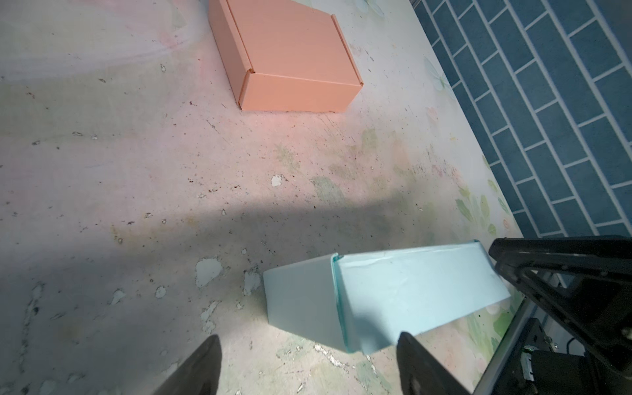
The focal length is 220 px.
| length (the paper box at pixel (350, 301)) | 183 mm |
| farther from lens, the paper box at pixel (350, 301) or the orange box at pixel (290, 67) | the orange box |
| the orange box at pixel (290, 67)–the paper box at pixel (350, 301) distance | 212 mm |
